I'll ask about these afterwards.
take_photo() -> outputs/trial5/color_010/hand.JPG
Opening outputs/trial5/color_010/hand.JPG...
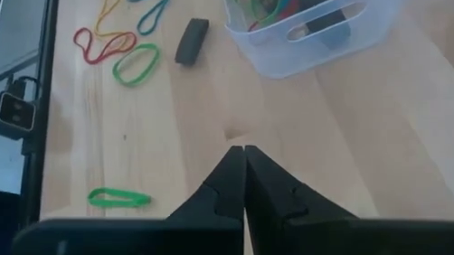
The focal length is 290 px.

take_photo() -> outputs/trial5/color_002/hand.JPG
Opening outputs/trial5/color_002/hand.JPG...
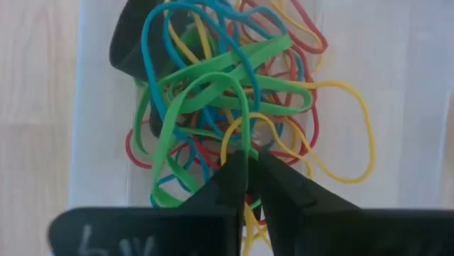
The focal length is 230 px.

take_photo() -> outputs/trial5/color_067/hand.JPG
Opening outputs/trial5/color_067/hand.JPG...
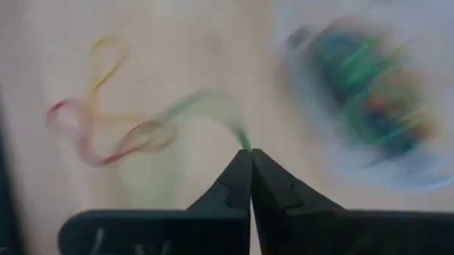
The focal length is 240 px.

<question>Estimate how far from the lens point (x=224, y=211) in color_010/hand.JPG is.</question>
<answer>~6.3 cm</answer>
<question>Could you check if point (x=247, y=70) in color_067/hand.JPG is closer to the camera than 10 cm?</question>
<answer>no</answer>
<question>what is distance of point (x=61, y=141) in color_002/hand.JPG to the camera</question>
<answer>~14.0 cm</answer>
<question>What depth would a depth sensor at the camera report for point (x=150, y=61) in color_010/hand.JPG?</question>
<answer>~34.7 cm</answer>
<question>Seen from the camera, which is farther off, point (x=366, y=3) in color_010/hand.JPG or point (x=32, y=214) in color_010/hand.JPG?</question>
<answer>point (x=32, y=214) in color_010/hand.JPG</answer>
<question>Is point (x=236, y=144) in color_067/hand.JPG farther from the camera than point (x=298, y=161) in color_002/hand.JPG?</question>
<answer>yes</answer>
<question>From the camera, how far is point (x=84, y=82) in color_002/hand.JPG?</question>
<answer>~14.0 cm</answer>
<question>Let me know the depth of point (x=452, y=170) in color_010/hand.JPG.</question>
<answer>~20.4 cm</answer>
